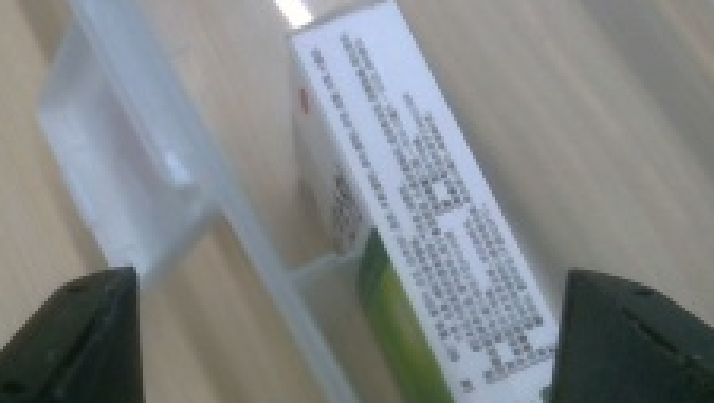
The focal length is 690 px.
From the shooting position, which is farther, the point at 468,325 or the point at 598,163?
the point at 598,163

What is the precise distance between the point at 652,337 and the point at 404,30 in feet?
0.34

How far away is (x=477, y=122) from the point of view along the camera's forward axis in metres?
0.27

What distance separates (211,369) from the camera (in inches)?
9.21

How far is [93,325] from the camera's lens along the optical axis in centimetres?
8.0

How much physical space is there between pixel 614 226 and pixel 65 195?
202 millimetres

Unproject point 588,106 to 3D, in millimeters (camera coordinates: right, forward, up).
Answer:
(86, 275, 35)

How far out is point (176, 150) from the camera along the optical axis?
0.503 feet

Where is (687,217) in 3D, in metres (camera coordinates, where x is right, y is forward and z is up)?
(0.119, 0.264, -0.007)

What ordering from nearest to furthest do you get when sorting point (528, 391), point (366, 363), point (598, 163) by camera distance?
point (528, 391), point (366, 363), point (598, 163)

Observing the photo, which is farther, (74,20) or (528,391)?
(74,20)

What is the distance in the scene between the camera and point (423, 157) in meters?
0.16

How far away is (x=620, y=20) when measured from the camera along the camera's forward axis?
0.29 m

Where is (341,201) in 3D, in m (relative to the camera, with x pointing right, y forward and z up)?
(-0.004, 0.178, 0.000)

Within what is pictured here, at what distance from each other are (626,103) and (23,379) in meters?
0.26

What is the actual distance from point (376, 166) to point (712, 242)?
0.16 meters

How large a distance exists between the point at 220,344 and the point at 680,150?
0.18 m

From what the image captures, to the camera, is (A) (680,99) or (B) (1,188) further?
(A) (680,99)

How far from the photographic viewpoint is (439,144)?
16.1 cm

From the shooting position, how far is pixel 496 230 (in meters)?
0.16

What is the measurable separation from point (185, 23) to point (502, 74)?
0.408ft

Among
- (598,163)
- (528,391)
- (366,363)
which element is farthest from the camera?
(598,163)

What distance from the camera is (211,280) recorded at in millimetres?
243
